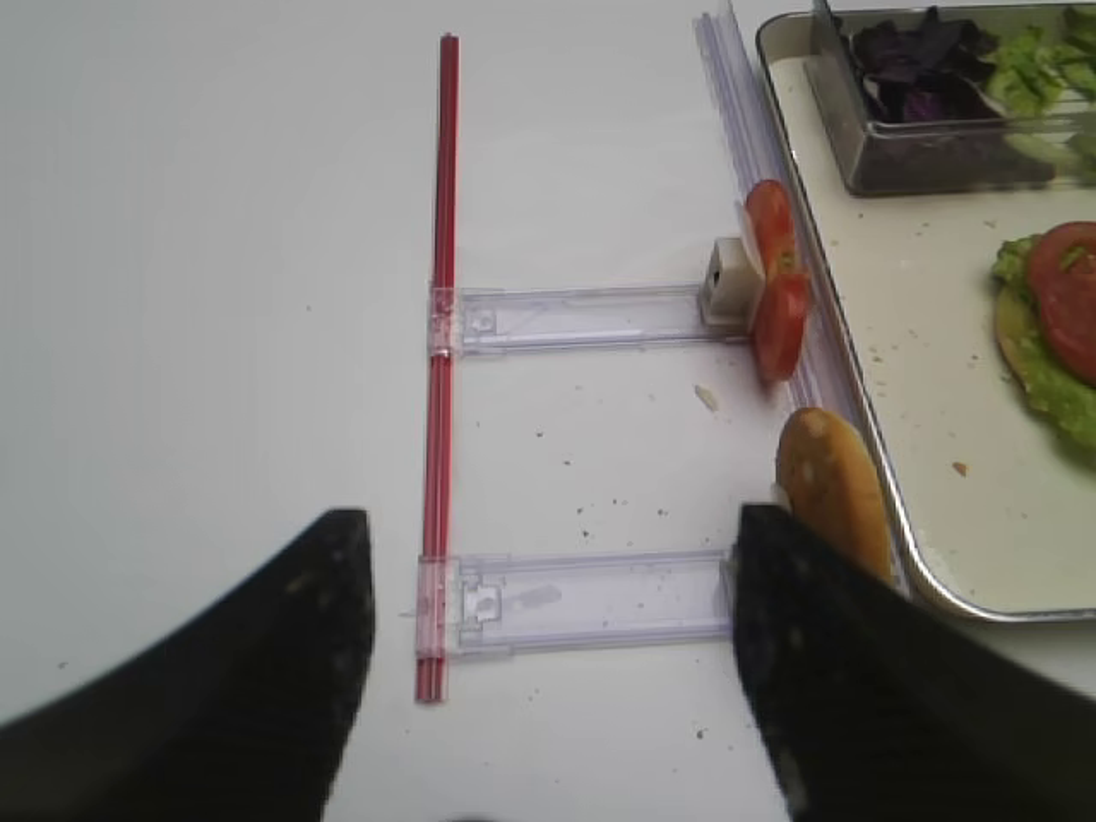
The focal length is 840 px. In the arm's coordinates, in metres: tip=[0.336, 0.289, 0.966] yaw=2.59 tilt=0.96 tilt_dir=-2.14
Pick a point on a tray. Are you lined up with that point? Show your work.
Tray: pixel (959, 591)
Spot straight below the gripper: (533, 780)
Error right in the picture ≈ 0.168 m
Error up in the picture ≈ 0.066 m
Picture right, in the arm's axes = (cos(yaw), sin(yaw)) = (cos(2.59), sin(2.59)) = (-0.852, 0.524)
Picture up, in the arm's axes = (-sin(yaw), cos(yaw)) = (-0.524, -0.852)
Move = error right × picture right + error up × picture up = 0.168 × (-0.852, 0.524) + 0.066 × (-0.524, -0.852) = (-0.178, 0.032) m
New position = tip + move = (0.336, 0.289) + (-0.178, 0.032) = (0.158, 0.321) m
Distance to move = √((-0.178)² + 0.032²) = 0.181 m
Lined up (within 0.02 m)? 0.181 ≥ 0.02, so no
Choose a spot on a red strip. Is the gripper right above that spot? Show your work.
Red strip: pixel (442, 343)
Spot straight below the gripper: (533, 780)
Error right in the picture ≈ -0.043 m
Error up in the picture ≈ 0.190 m
Picture right, in the arm's axes = (cos(yaw), sin(yaw)) = (cos(2.59), sin(2.59)) = (-0.852, 0.524)
Picture up, in the arm's axes = (-sin(yaw), cos(yaw)) = (-0.524, -0.852)
Move = error right × picture right + error up × picture up = -0.043 × (-0.852, 0.524) + 0.190 × (-0.524, -0.852) = (-0.063, -0.184) m
New position = tip + move = (0.336, 0.289) + (-0.063, -0.184) = (0.273, 0.105) m
Distance to move = √((-0.063)² + (-0.184)²) = 0.194 m
Lined up (within 0.02 m)? 0.194 ≥ 0.02, so no
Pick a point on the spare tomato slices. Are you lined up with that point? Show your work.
Spare tomato slices: pixel (774, 279)
Spot straight below the gripper: (533, 780)
Error right in the picture ≈ 0.102 m
Error up in the picture ≈ 0.184 m
Picture right, in the arm's axes = (cos(yaw), sin(yaw)) = (cos(2.59), sin(2.59)) = (-0.852, 0.524)
Picture up, in the arm's axes = (-sin(yaw), cos(yaw)) = (-0.524, -0.852)
Move = error right × picture right + error up × picture up = 0.102 × (-0.852, 0.524) + 0.184 × (-0.524, -0.852) = (-0.183, -0.103) m
New position = tip + move = (0.336, 0.289) + (-0.183, -0.103) = (0.153, 0.186) m
Distance to move = √((-0.183)² + (-0.103)²) = 0.210 m
Lined up (within 0.02 m)? 0.210 ≥ 0.02, so no
